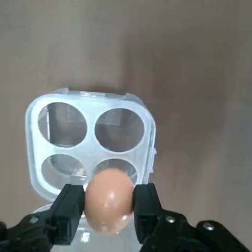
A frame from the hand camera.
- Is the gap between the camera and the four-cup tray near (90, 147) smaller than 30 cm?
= Yes.
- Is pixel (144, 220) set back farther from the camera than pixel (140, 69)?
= No.
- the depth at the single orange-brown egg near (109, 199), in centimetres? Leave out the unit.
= 12.1
